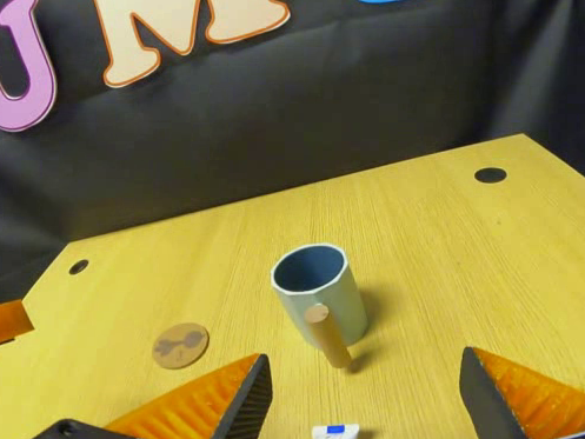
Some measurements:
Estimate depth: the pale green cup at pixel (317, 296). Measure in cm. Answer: I'd estimate 33.1 cm.
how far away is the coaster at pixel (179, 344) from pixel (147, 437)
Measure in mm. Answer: Straight line: 391 mm.
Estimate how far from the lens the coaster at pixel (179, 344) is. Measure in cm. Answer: About 44.7 cm from the camera.
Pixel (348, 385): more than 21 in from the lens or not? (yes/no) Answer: No
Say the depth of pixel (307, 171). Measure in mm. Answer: 751 mm.
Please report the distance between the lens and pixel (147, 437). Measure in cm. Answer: About 8.6 cm from the camera.
